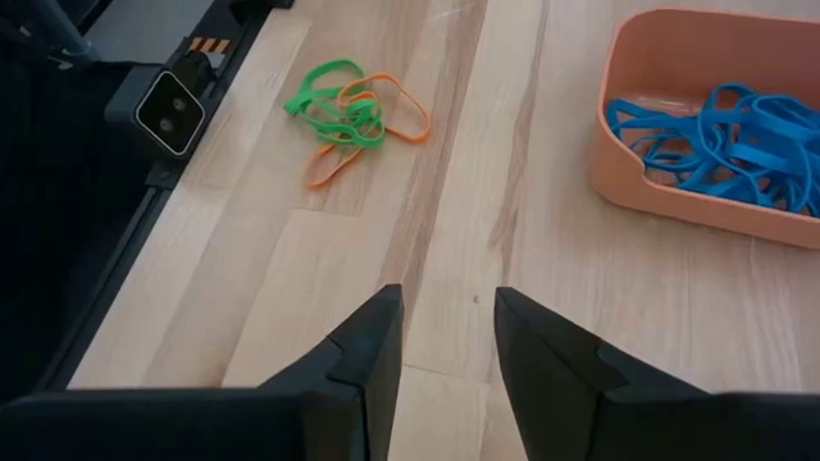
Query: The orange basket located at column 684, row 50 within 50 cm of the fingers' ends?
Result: yes
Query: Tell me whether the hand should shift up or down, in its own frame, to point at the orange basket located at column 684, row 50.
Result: up
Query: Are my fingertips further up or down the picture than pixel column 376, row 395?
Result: up
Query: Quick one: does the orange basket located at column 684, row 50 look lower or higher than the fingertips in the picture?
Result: higher
